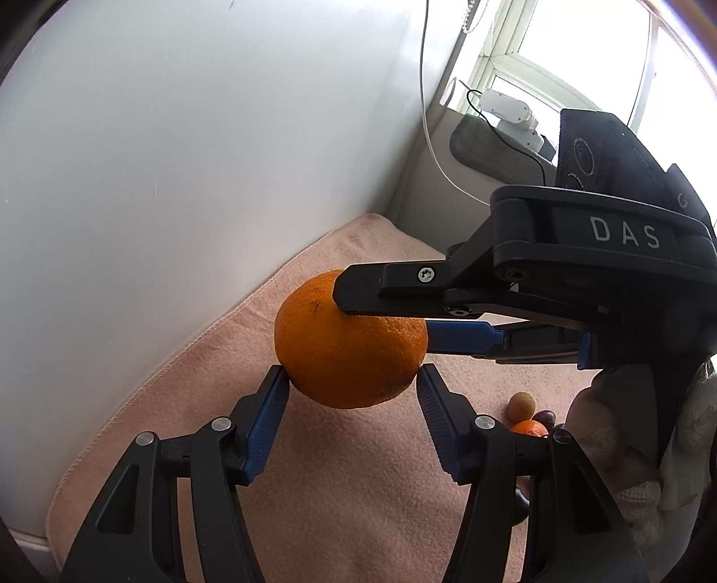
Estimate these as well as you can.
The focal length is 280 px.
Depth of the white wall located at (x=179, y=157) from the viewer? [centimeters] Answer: 7.9 centimeters
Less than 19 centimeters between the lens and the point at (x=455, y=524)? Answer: yes
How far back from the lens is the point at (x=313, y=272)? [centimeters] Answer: 23.2 centimeters
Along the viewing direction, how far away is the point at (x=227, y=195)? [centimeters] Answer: 11.7 centimeters
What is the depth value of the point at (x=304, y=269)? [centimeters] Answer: 22.9 centimeters
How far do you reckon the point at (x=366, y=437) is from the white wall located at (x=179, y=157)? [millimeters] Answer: 167 millimeters
